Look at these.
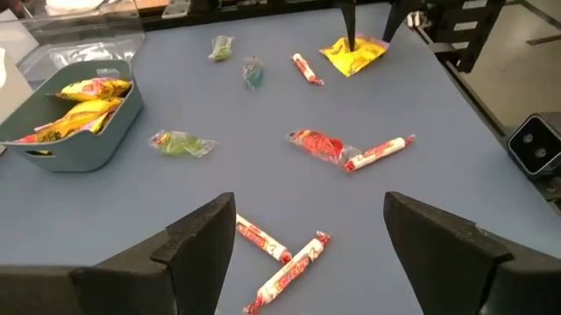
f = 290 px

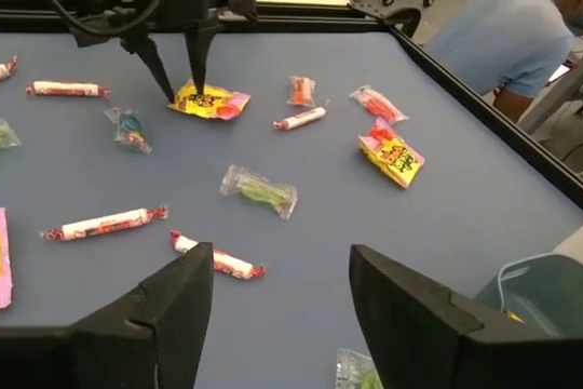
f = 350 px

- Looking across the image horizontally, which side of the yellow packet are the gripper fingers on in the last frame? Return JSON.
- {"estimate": "left"}
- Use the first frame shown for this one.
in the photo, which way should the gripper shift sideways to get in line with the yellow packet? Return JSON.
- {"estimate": "left"}
